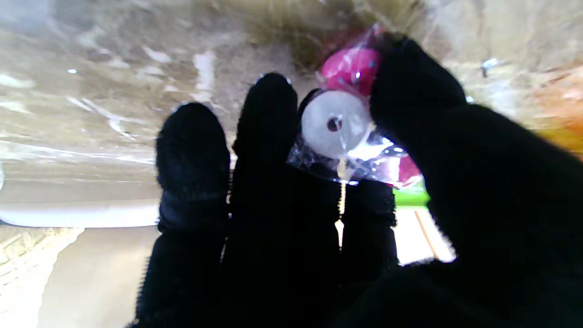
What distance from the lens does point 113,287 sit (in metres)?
0.44

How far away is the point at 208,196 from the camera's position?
0.247 ft

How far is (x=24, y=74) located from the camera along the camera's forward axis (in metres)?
0.09

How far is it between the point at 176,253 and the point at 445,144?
84 millimetres

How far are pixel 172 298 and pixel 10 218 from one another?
0.68 m

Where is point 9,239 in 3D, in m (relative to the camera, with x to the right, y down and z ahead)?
(-0.518, 0.144, 0.444)

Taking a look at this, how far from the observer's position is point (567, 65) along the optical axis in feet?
0.28

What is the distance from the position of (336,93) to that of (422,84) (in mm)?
25

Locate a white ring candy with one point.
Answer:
(334,123)

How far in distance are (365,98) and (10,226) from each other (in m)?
0.70

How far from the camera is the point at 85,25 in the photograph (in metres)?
0.07

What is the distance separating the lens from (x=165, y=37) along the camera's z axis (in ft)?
0.24

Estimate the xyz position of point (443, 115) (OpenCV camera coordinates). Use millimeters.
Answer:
(37, -11, 60)

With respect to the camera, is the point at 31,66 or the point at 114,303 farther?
the point at 114,303

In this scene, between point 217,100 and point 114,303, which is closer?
point 217,100

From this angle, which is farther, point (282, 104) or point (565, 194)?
point (282, 104)

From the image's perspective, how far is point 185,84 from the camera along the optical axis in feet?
0.32

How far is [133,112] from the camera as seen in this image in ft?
0.41
